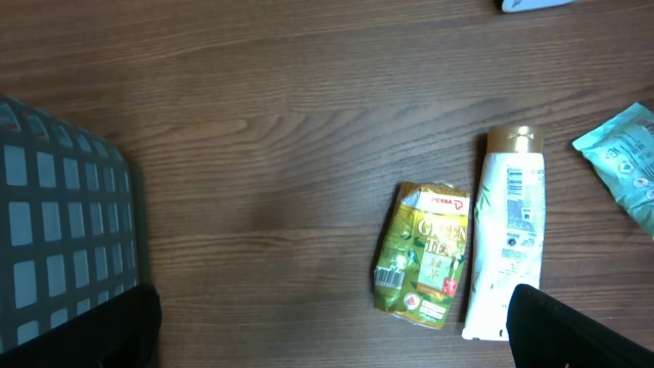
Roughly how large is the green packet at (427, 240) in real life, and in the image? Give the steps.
Real size ≈ 12.8 cm
Endpoints: (403, 317), (445, 184)
Apparent size = √((445 - 403)² + (317 - 184)²) = 139 px
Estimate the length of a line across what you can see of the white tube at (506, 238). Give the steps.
Real size ≈ 20.4 cm
Endpoints: (497, 340), (518, 127)
Apparent size = √((518 - 497)² + (340 - 127)²) = 214 px
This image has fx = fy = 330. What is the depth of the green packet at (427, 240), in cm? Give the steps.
Depth = focal length × real size / apparent size = 330 × 12.8 / 139 = 30.4 cm
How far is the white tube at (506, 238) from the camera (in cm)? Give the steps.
Depth = focal length × real size / apparent size = 330 × 20.4 / 214 = 31.5 cm
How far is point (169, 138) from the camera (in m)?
0.37
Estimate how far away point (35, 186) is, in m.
0.21
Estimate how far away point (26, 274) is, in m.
0.20
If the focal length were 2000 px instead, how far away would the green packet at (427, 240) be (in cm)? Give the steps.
Depth = focal length × real size / apparent size = 2000 × 12.8 / 139 = 184.2 cm
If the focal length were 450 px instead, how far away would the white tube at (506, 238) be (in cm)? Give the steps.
Depth = focal length × real size / apparent size = 450 × 20.4 / 214 = 42.9 cm
